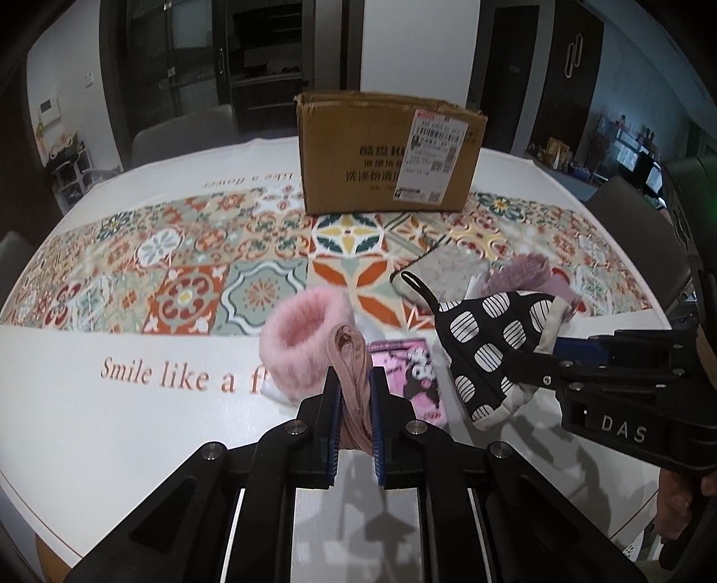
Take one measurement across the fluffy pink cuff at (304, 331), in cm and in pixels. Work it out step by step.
True size ≈ 8.0 cm
Edge pixels: (278, 388), (327, 285)
Size in the image = √((327 - 278)² + (388 - 285)²) = 114 px
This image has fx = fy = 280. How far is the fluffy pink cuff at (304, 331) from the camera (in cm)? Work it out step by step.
Depth = focal length · true size / size in the image = 280 · 8.0 / 114 = 19.6 cm
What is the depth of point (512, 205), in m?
0.42
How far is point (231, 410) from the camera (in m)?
0.19
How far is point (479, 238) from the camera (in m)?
0.34
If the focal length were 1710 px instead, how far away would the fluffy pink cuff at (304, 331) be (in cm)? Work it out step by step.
Depth = focal length · true size / size in the image = 1710 · 8.0 / 114 = 120.0 cm
